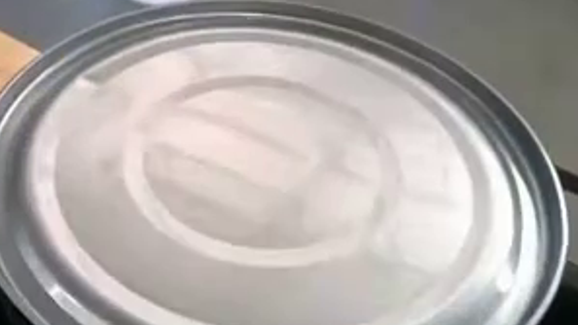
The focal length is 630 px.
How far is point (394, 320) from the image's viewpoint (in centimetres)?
8.3

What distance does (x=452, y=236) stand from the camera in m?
0.093

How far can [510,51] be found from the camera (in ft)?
7.335

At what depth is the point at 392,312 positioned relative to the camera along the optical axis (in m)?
0.084

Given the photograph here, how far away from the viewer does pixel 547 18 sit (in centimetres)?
242.3

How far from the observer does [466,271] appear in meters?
0.089

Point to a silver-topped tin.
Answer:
(267, 207)

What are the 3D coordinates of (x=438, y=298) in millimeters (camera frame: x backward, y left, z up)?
(-85, -19, -17)

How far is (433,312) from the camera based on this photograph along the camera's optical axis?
0.084 metres

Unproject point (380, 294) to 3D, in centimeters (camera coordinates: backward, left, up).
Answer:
(-8.5, -1.1, -1.7)

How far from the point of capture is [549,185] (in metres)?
0.102
